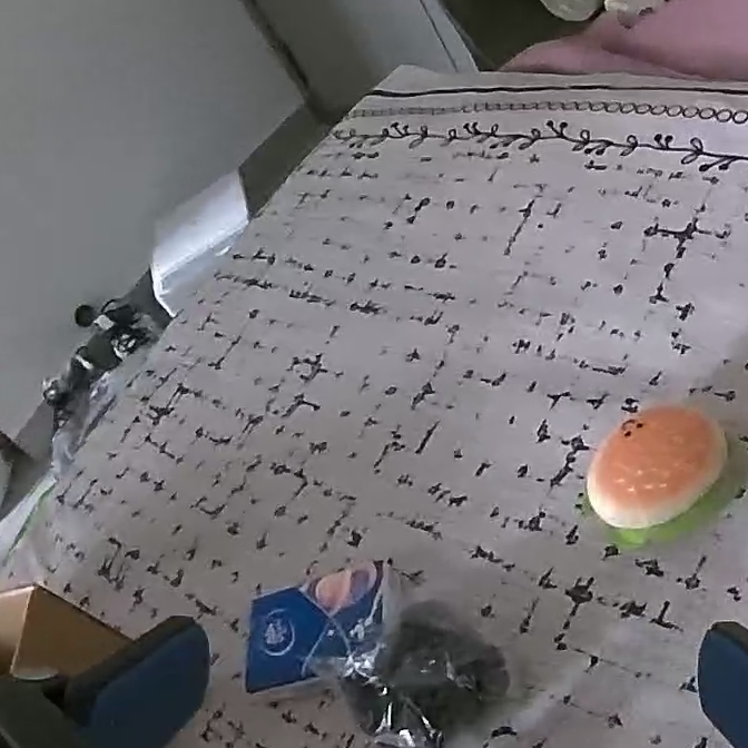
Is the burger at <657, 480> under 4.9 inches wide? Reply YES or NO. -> YES
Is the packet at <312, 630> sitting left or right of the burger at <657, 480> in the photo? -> left
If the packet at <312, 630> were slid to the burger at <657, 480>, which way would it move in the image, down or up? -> up
